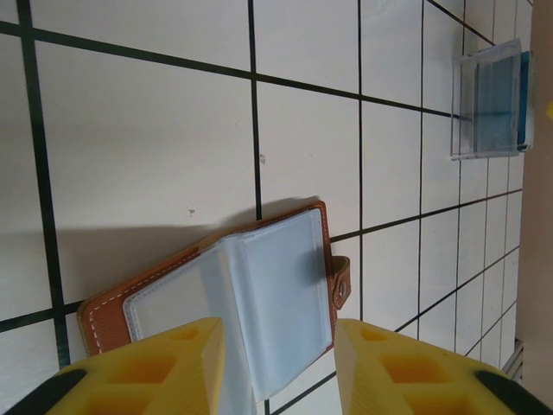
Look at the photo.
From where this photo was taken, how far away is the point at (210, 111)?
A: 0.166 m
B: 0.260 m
A
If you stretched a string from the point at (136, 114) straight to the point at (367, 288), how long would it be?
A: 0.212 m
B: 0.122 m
A
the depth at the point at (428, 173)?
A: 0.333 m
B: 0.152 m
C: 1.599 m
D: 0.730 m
A
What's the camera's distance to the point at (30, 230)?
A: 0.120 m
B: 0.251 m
A
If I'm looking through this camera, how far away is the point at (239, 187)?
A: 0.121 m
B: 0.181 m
B
